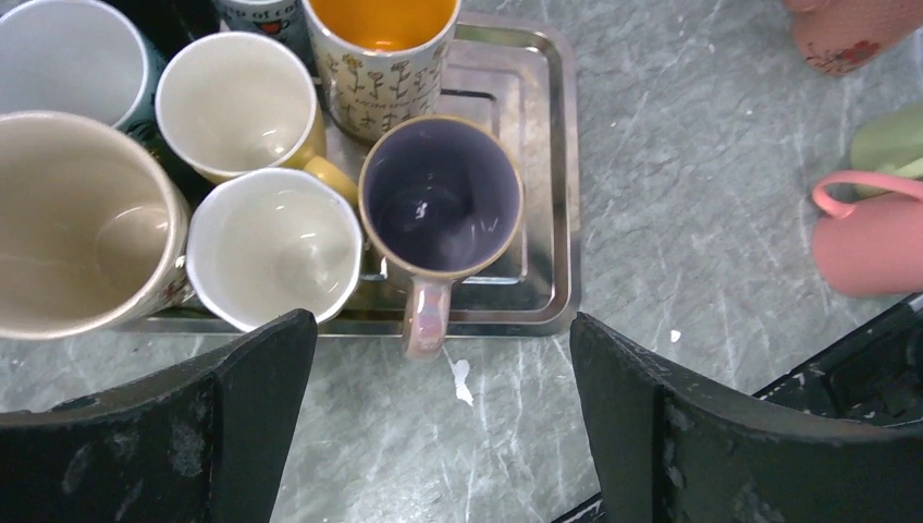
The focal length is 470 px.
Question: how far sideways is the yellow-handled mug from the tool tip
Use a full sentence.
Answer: The TCP must translate sideways to align with the yellow-handled mug, by 0.13 metres to the left.

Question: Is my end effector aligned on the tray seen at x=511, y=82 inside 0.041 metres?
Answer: no

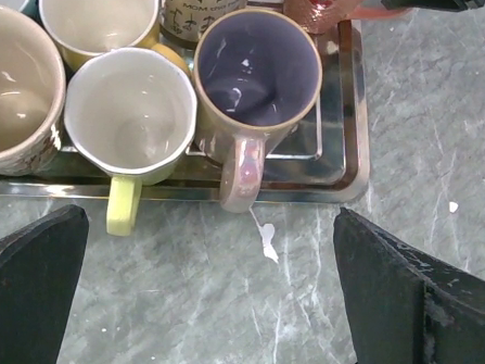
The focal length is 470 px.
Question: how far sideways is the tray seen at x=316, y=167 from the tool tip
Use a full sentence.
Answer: The TCP must translate sideways to align with the tray, by 0.08 metres to the right.

